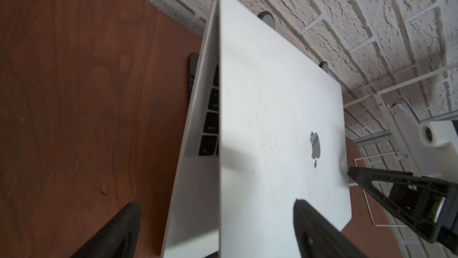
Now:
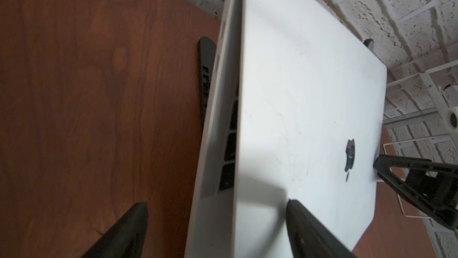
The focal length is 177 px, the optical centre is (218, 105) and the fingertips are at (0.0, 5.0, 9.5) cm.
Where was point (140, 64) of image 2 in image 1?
[140, 68]
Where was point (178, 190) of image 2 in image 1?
[165, 168]
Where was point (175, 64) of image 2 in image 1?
[168, 71]
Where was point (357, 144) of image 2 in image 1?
[320, 139]
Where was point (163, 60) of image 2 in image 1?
[159, 67]
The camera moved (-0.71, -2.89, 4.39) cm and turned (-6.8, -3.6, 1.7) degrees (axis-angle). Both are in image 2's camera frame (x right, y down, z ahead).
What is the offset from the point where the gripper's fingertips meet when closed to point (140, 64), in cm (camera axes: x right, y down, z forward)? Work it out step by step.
Match in image 1: (140, 68)
Lens distortion: small
With the camera's turn undone = (140, 68) rotated by (6.8, 3.6, -1.7) degrees = (149, 49)
Parallax in y = 49 − 64 = -15 px
Pixels from centre = 49 − 105 = -56 px
Depth = (focal length × move down − pixels from centre × move ahead) / parallax = (177 × (-2.89) − (-56) × 4.39) / (-15) = (-511.53 − (-245.84)) / (-15) = -265.69 / (-15) = 17.7 cm
Right of the camera ≈ -7.8 cm
Down from the camera ≈ -3.9 cm
Offset = (right, down, depth) − fingertips = (-7.8, -3.9, 17.7) − (0.0, 5.0, 9.5) = (-7.8, -8.9, 8.2) cm
Between the fingers? no
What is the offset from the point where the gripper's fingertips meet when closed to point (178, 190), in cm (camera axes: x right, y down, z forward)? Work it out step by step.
Match in image 1: (165, 168)
Lens distortion: small
With the camera's turn undone = (165, 168) rotated by (6.8, 3.6, -1.7) degrees = (180, 146)
Parallax in y = 146 − 190 = -44 px
Pixels from centre = 146 − 105 = 41 px
Depth = (focal length × move down − pixels from centre × move ahead) / parallax = (177 × (-2.89) − 41 × 4.39) / (-44) = (-511.53 − 179.99) / (-44) = -691.52 / (-44) = 15.7 cm
Right of the camera ≈ -3.6 cm
Down from the camera ≈ 7.0 cm
Offset = (right, down, depth) − fingertips = (-3.6, 7.0, 15.7) − (0.0, 5.0, 9.5) = (-3.6, 2.0, 6.2) cm
Between the fingers? no
